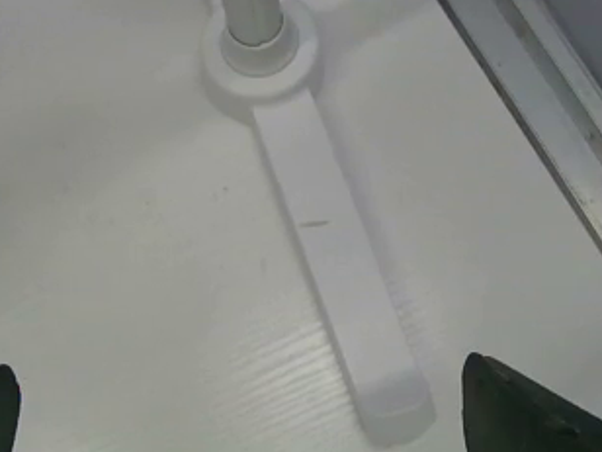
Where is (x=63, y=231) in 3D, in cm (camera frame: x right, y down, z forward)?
(-11.2, 0.3, 36.2)

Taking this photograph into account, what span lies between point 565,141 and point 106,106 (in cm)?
22.5

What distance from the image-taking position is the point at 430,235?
0.362m

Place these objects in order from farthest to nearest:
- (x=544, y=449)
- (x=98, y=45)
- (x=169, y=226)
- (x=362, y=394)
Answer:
(x=98, y=45)
(x=169, y=226)
(x=362, y=394)
(x=544, y=449)

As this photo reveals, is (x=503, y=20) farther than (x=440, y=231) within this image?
Yes

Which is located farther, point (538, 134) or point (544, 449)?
point (538, 134)

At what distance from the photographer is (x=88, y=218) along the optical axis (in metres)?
0.364

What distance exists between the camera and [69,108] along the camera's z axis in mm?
381

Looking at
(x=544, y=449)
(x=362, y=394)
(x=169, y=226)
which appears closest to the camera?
(x=544, y=449)

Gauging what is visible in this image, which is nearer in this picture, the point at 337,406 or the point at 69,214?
the point at 337,406

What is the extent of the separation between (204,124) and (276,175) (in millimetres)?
52

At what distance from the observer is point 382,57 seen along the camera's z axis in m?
0.390

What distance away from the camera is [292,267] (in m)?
0.358

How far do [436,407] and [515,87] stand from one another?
16.4 centimetres

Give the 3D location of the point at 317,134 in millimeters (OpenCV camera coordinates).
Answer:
(7, -42, 359)

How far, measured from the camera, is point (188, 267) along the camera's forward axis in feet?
1.172

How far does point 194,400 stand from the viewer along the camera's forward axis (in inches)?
13.33

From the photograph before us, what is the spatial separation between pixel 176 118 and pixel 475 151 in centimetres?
14.5

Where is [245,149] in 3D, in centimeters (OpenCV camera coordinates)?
(-2.7, -3.6, 37.5)

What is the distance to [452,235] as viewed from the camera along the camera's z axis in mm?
364

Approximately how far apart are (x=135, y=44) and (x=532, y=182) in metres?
0.206

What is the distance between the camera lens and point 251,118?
366mm
